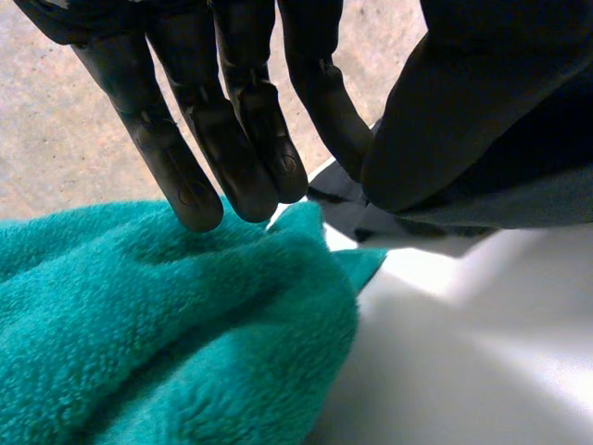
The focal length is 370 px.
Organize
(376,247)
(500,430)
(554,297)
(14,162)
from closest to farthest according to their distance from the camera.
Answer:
(500,430) < (554,297) < (376,247) < (14,162)

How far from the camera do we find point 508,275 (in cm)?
16.0

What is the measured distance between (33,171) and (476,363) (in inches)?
22.44

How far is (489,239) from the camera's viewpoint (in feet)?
0.611

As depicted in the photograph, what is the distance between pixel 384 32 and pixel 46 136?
526 millimetres

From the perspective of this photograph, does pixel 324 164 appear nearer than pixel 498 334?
No

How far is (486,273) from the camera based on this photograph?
168mm

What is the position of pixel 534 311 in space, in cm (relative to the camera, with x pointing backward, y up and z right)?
(-13.7, -3.3, 9.0)

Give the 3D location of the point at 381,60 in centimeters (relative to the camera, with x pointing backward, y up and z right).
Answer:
(-59.0, 26.9, 13.7)

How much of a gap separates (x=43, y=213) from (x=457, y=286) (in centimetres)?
54.6

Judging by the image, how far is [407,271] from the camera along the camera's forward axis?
0.205 meters

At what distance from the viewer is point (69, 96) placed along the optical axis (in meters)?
0.486

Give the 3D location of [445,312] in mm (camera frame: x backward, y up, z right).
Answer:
(-164, -39, 67)

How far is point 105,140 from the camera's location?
1.664 ft

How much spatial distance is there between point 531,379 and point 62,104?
1.900 feet

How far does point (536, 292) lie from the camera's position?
0.144 metres

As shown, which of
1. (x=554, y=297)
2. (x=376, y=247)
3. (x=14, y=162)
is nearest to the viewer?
(x=554, y=297)

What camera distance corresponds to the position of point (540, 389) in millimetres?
115

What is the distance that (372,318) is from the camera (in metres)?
0.189

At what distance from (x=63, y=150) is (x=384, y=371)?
1.712ft

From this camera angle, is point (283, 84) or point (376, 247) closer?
point (376, 247)

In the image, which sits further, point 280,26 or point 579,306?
point 280,26
